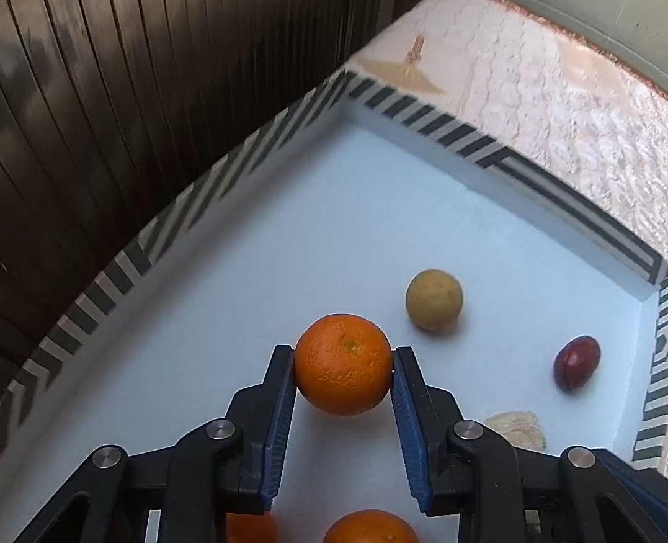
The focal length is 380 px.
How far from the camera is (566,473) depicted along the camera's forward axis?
0.200 feet

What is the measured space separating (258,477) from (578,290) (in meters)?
0.19

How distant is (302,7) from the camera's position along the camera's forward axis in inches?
14.70

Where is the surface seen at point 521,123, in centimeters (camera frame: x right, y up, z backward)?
(14.3, 11.3, -25.1)

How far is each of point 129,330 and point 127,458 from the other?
91 mm

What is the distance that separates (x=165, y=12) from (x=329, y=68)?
35.7cm

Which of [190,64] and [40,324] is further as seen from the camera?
[190,64]

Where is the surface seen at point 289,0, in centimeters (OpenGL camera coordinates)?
(-5.0, 29.9, -34.3)

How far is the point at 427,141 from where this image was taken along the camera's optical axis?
200 millimetres

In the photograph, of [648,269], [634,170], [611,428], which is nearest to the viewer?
[611,428]

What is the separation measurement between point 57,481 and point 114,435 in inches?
1.51

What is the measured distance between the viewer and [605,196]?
222 millimetres

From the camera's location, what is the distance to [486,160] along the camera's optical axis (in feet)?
0.61

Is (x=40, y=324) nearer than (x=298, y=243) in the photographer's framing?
No

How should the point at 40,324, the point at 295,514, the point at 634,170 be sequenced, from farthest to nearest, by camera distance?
the point at 634,170
the point at 40,324
the point at 295,514

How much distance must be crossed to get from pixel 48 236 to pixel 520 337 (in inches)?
11.35

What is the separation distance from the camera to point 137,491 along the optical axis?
2.53 inches

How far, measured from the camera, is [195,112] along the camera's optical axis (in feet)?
1.00

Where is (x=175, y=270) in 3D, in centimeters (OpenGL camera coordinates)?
(-7.1, 0.0, -16.0)

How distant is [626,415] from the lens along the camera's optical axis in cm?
13.9

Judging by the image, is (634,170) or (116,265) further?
(634,170)

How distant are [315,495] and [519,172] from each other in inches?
7.05

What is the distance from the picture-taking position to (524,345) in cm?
16.0
